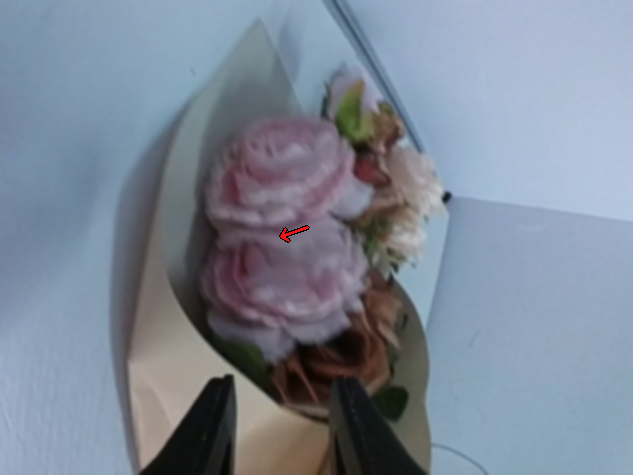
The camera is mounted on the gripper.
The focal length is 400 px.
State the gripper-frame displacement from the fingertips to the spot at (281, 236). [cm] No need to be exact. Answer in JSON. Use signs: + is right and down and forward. {"right_cm": 0, "down_cm": 0, "forward_cm": 7}
